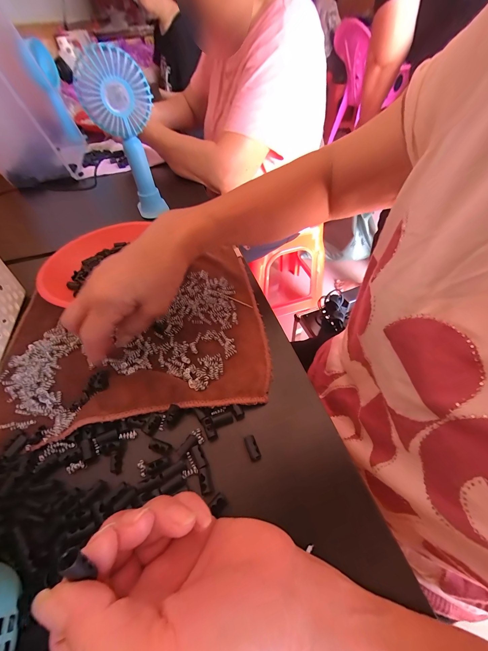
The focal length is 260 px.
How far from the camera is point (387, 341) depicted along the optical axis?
0.22m

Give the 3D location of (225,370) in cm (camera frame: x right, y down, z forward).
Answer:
(-1.9, 4.6, 26.5)

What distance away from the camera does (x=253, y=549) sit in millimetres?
139

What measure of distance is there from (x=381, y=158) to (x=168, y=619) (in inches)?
14.46

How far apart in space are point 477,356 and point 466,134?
150 millimetres

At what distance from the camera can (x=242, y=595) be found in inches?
4.47

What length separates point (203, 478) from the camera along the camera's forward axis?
0.20m

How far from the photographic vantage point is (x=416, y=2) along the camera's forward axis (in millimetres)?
681

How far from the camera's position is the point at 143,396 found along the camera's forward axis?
24.7 centimetres

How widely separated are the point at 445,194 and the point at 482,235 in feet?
0.14

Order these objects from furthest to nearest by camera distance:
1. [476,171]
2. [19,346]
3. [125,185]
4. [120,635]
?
[125,185], [19,346], [476,171], [120,635]

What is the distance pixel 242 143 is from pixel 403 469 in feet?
2.01

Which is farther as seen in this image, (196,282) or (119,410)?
(196,282)

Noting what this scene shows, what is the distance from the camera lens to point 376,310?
0.752ft

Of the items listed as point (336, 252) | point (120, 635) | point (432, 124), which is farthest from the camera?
point (336, 252)

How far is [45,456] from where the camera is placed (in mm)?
227

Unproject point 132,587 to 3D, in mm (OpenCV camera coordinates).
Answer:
(-57, 133, 132)

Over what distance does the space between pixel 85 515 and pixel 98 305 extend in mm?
161

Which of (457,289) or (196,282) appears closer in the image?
(457,289)

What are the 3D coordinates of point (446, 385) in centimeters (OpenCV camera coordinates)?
(13.1, 3.9, 16.8)

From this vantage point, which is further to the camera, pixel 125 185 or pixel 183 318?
pixel 125 185

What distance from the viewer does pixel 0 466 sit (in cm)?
22.2
